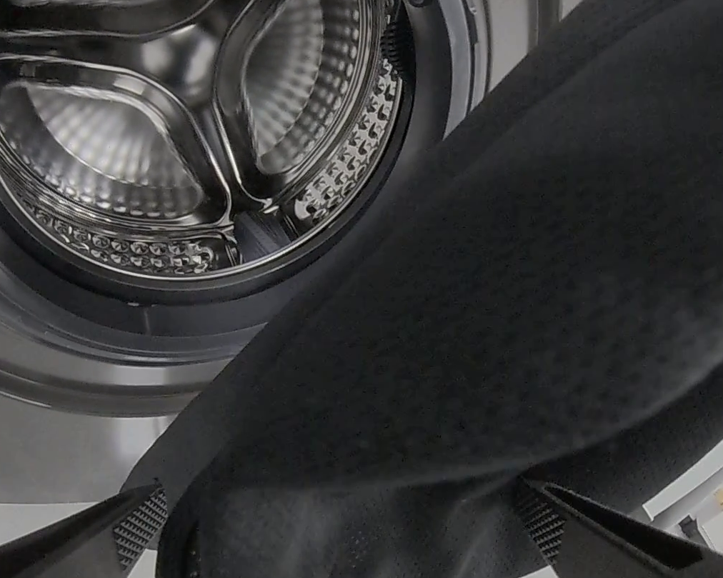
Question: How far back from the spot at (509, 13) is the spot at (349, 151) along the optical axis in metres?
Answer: 0.308 m

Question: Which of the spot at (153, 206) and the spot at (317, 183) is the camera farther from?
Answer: The spot at (317, 183)

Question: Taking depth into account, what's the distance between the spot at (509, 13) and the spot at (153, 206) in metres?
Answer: 0.450 m

